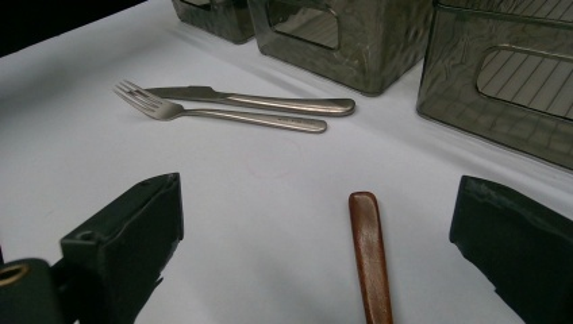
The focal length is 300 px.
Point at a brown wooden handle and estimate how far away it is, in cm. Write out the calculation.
Position in the image: (368, 250)
Endpoints: (355, 260), (384, 256)
Apparent size = √((384 − 355)² + (260 − 256)²) = 29 px
True size ≈ 1.4 cm
Depth = focal length × true size / apparent size = 300 × 1.4 / 29 = 14.5 cm
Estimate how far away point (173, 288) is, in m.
0.154
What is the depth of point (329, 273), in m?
0.146
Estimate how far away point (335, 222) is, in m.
0.164
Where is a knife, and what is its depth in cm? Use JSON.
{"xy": [257, 101], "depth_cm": 24.6}
